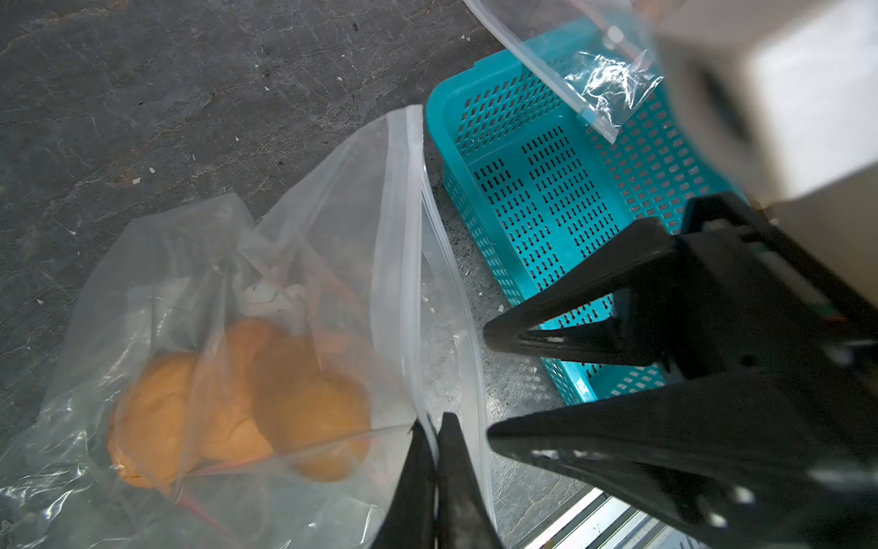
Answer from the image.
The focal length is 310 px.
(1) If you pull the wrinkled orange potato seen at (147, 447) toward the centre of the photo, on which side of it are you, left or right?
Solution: right
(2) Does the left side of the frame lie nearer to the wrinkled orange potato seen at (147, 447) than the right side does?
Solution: yes
